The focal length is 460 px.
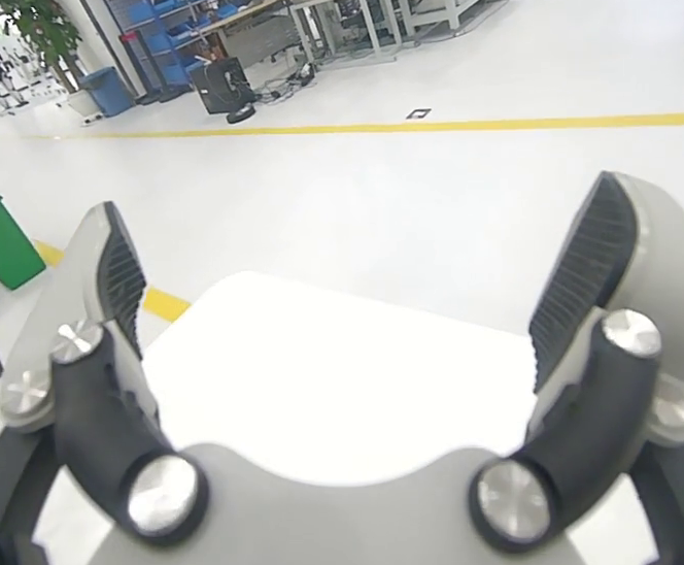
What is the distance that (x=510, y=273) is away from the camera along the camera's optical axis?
145.1 cm

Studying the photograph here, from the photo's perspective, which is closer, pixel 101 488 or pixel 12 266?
pixel 101 488

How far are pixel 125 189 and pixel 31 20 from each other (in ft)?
9.747

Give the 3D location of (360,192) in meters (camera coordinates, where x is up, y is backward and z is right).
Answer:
(0.436, -2.099, 0.083)

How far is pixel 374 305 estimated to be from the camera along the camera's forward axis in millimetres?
543

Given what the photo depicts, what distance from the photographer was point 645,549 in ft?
1.025

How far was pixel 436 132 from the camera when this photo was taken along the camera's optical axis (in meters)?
2.292

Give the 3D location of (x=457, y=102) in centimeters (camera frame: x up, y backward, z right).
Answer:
(103.9, -246.7, 66.7)

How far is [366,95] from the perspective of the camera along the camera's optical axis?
9.941ft

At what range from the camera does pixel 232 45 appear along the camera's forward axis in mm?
4003

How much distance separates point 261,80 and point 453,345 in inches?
163.71

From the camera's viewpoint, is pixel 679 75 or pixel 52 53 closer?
pixel 679 75

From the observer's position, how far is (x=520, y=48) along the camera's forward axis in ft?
9.031

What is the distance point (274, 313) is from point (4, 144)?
6.064 meters

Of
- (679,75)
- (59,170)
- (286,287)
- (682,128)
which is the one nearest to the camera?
(286,287)

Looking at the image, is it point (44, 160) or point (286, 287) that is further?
point (44, 160)

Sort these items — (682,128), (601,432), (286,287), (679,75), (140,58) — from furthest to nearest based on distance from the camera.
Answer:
(140,58)
(679,75)
(682,128)
(286,287)
(601,432)

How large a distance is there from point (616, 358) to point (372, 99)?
310.7 cm

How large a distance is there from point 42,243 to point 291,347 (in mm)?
2850

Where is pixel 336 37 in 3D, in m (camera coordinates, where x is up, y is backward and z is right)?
(2.380, -4.036, -0.057)

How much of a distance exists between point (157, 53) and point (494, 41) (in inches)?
136.83

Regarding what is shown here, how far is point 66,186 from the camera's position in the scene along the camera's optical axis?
3.495 meters

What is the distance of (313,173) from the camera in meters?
2.395
